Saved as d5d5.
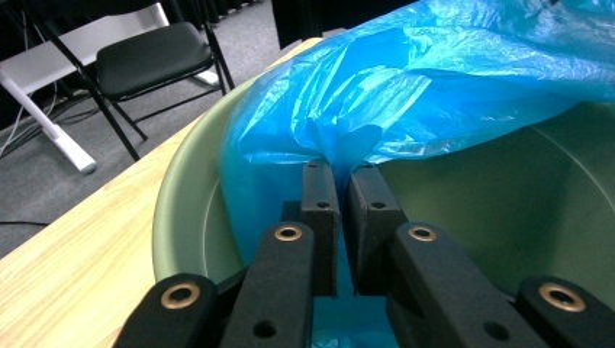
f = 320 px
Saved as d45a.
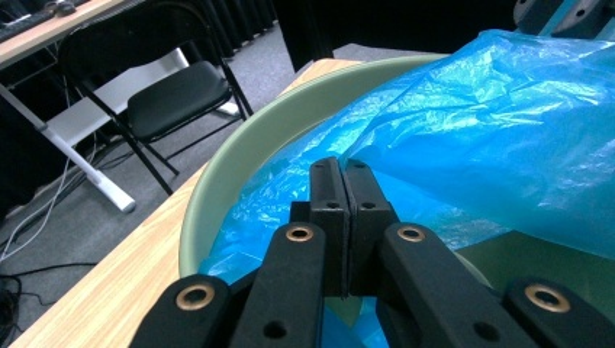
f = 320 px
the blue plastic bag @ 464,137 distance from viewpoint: 10.8 centimeters
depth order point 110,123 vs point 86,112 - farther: point 110,123
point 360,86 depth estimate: 22.8 centimeters
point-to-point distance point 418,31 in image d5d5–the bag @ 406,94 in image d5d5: 3.5 centimeters
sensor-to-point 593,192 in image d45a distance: 9.4 centimeters
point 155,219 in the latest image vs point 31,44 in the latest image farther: point 31,44 in the latest image
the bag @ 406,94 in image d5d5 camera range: 10.5 centimeters
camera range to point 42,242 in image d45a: 147.8 centimeters
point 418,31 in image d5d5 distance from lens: 12.2 centimeters
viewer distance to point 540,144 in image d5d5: 17.4 centimeters
